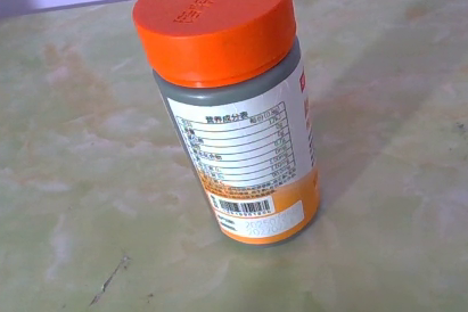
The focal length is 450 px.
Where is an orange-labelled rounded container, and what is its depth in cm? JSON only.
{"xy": [215, 26], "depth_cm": 12.8}
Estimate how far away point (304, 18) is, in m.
0.35
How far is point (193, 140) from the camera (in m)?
0.16
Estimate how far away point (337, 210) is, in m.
0.21
